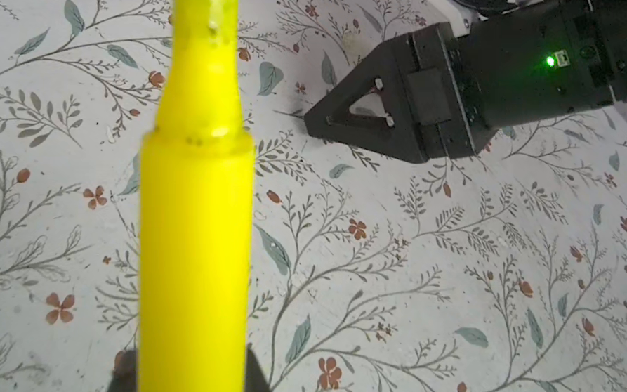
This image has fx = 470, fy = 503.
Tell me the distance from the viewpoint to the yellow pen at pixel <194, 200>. 5.6 centimeters
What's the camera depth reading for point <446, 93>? 26.0 centimeters
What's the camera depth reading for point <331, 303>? 30.1 centimeters
